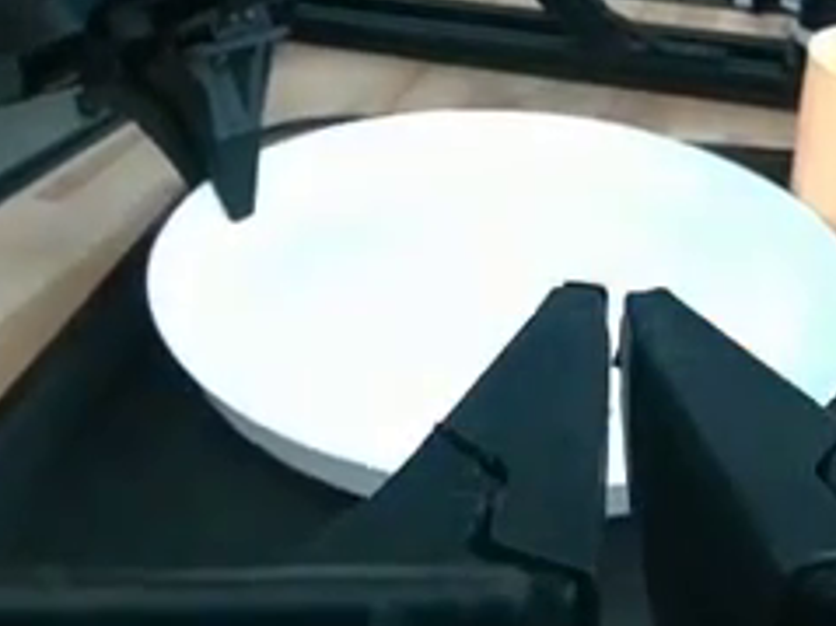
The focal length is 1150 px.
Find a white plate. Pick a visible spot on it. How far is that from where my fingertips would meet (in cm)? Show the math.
Where the fingertips would meet: at (634, 353), depth ≈ 10.9 cm
White plate: at (337, 306), depth ≈ 43.3 cm
Ahead = object depth - fingertip depth = 43.3 - 10.9 = 32.4 cm
Right of the fingertips ≈ -8.1 cm
Down from the fingertips ≈ 3.7 cm
Straight-line distance = sqrt(ahead^2 + right^2 + down^2) = sqrt(32.4^2 + (-8.1)^2 + 3.7^2) = 33.6 cm
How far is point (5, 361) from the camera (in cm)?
40.1
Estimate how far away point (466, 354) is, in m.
0.413
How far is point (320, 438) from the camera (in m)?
0.334
